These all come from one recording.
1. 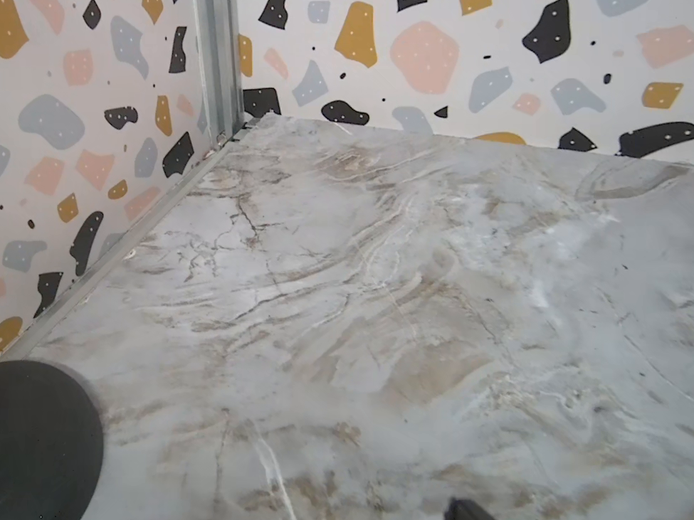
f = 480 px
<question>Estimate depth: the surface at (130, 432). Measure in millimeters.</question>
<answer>222 mm</answer>
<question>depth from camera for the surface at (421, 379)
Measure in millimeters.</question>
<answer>271 mm</answer>
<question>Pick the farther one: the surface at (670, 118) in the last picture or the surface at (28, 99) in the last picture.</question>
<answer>the surface at (670, 118) in the last picture</answer>
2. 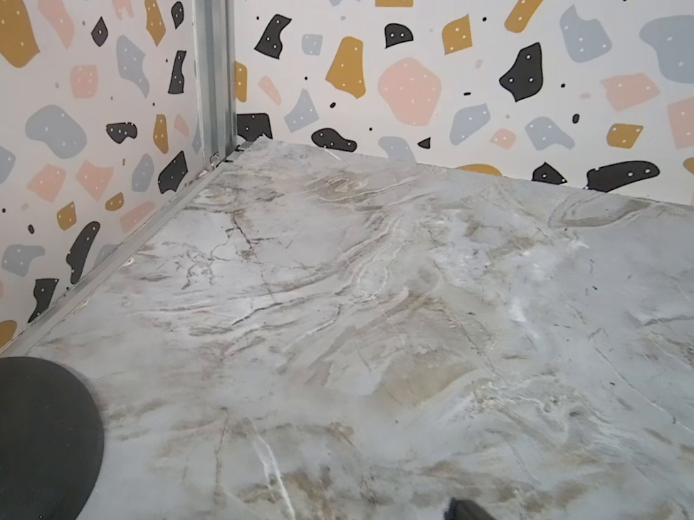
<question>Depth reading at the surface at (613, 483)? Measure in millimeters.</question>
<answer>254 mm</answer>
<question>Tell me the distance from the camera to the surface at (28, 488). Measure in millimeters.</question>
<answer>181 mm</answer>
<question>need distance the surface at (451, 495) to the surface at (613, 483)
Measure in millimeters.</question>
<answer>72 mm</answer>
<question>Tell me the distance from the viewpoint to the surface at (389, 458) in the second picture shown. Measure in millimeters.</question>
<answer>243 mm</answer>
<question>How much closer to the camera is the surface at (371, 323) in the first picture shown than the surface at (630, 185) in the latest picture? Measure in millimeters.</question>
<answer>218 mm</answer>
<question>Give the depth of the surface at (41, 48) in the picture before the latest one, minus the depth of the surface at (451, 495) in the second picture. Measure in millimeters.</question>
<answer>69 mm</answer>
